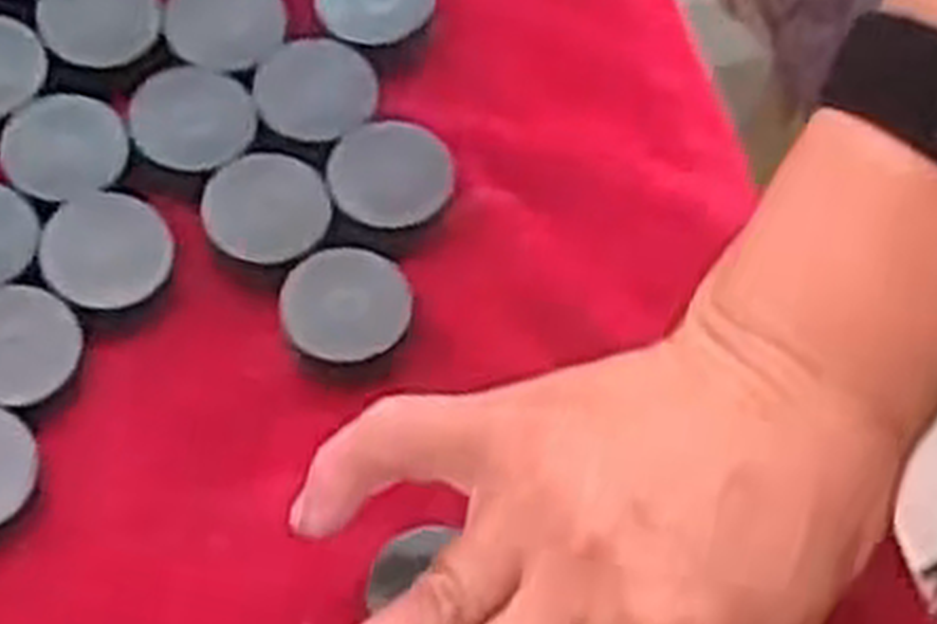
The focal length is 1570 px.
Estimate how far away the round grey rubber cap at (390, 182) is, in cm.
41.1
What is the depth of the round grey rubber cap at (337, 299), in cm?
39.7
